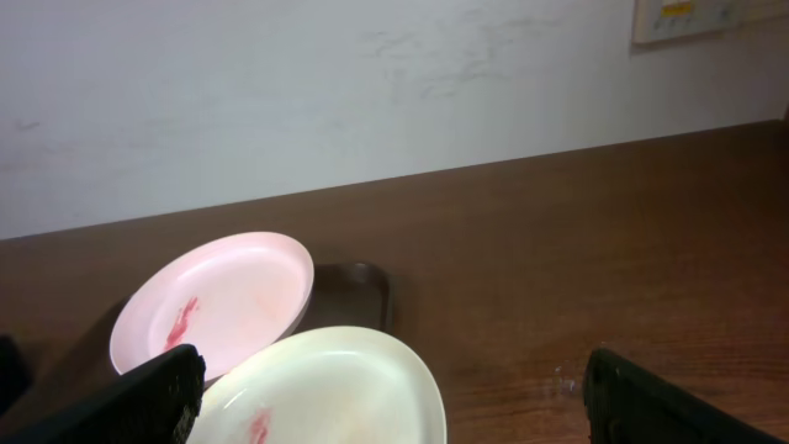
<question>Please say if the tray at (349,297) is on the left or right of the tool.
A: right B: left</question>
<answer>B</answer>
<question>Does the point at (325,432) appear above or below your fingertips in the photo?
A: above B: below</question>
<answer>B</answer>
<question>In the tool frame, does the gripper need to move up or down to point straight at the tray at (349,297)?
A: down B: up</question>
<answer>A</answer>
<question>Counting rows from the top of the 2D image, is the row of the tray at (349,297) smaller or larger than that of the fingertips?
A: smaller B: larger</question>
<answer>A</answer>
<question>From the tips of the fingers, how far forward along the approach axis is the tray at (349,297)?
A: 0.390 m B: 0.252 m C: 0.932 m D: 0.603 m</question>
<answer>B</answer>
